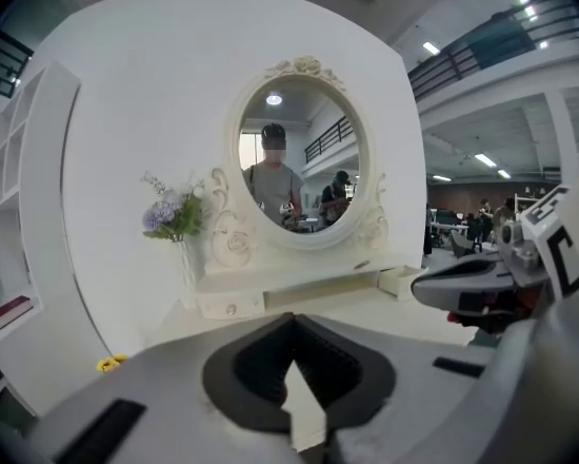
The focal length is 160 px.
* **the point at (x=388, y=314) camera distance:** 34.8 centimeters.
* **closer one (the point at (x=359, y=288), the point at (x=220, y=174)):** The point at (x=220, y=174).
* **estimated depth of the point at (x=255, y=251):** 49.2 centimeters.
* **distance between the point at (x=388, y=314) and the point at (x=359, y=288):** 15.9 centimeters.
